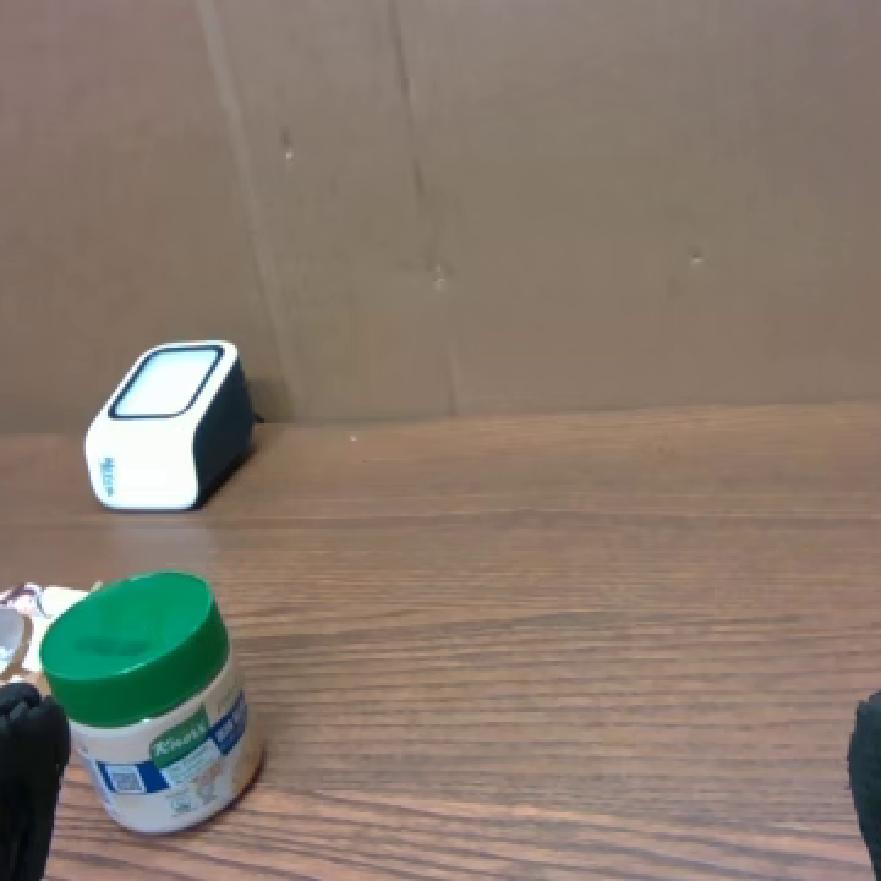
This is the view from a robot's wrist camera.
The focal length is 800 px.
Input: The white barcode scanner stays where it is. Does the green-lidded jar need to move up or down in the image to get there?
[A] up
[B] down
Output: [A] up
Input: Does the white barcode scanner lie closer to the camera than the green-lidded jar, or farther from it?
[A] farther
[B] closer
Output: [A] farther
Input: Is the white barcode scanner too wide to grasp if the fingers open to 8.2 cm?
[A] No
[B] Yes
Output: [B] Yes
